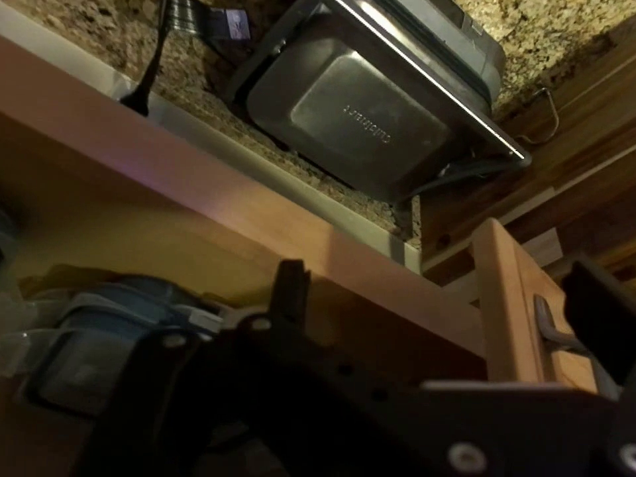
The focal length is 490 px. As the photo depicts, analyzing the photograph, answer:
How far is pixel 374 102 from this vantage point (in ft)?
1.993

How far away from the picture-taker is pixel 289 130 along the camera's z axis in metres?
0.668

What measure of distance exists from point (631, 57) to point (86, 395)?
2.344 ft

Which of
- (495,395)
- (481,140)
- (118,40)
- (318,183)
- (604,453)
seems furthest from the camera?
(318,183)

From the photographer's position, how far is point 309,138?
669mm

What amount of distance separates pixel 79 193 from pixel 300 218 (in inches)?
4.63

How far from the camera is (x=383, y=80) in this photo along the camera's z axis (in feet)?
1.905

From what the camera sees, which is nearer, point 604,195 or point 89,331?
point 89,331

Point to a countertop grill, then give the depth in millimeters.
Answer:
[371, 112], 621 millimeters

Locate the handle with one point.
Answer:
(559, 331)

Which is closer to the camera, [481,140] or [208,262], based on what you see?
[208,262]

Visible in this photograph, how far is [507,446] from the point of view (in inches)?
3.13

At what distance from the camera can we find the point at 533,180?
2.158 feet

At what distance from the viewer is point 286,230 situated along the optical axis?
0.284 meters

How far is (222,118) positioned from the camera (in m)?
0.744

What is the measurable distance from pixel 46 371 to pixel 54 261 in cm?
9.4

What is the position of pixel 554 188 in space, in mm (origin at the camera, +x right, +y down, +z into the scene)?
(310, -66, 621)

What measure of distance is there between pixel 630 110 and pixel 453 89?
0.222 metres

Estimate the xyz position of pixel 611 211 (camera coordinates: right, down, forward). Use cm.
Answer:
(33.3, -3.1, 53.3)
